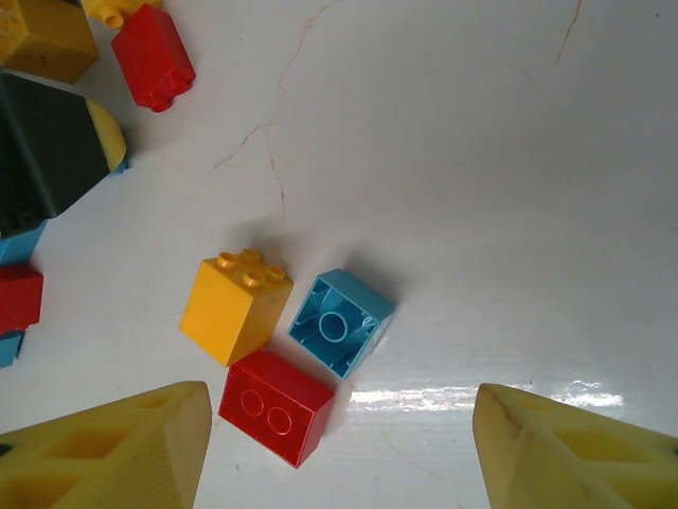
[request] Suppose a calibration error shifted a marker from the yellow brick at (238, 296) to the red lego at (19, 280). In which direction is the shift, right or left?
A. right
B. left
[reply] B
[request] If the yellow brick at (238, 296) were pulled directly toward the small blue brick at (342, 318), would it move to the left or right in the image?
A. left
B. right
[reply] B
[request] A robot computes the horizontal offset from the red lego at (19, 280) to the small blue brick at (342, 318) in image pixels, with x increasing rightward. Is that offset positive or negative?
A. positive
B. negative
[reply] A
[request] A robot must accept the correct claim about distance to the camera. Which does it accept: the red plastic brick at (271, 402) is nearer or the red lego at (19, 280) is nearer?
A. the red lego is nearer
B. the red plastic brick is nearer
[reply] B
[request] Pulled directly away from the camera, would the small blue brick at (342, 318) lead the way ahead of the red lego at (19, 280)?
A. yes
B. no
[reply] B
